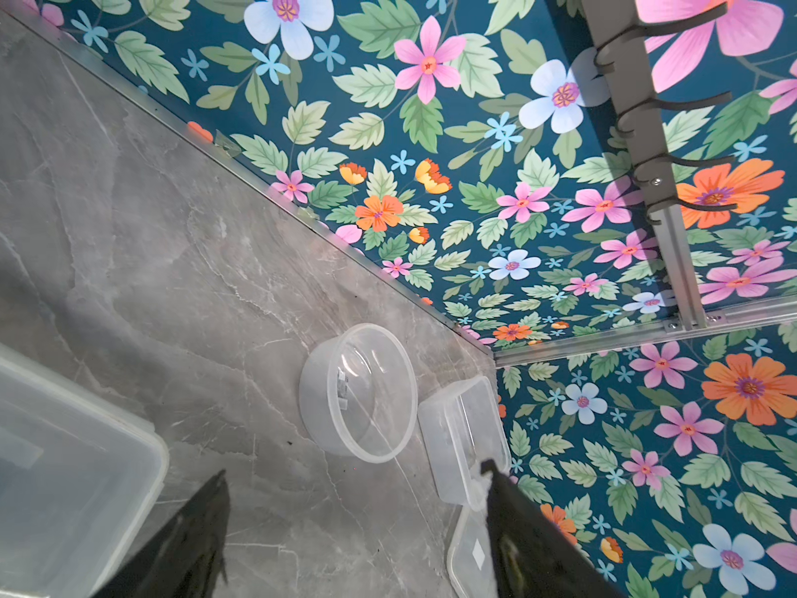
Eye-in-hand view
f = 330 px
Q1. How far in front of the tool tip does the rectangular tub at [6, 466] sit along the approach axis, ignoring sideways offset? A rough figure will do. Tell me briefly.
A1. 10 cm ahead.

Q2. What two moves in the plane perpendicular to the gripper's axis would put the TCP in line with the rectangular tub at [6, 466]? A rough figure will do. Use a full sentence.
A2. It's 25 cm left and 12 cm down in the gripper's frame.

